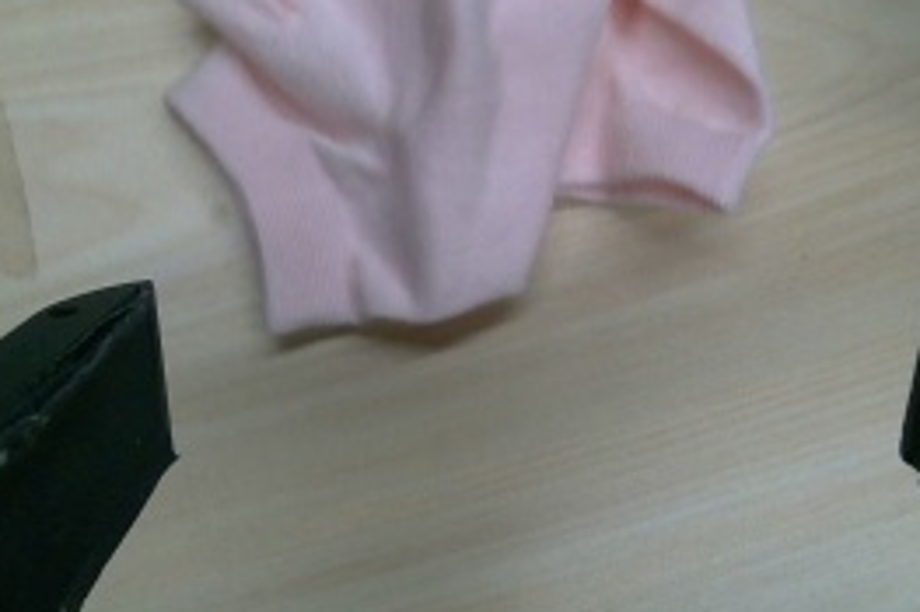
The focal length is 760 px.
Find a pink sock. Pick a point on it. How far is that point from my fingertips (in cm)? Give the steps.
Where the fingertips would meet: pixel (530, 320), depth ~ 11.4 cm
Pink sock: pixel (477, 113), depth ~ 18.1 cm
Ahead = object depth - fingertip depth = 18.1 - 11.4 = 6.7 cm
Right of the fingertips ~ -0.7 cm
Down from the fingertips ~ -4.5 cm
Straight-line distance = sqrt(ahead**2 + right**2 + down**2) = sqrt(6.7**2 + (-0.7)**2 + (-4.5)**2) = 8.1 cm
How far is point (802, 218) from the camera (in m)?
0.18
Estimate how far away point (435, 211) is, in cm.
17.6
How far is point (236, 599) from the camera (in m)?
0.16
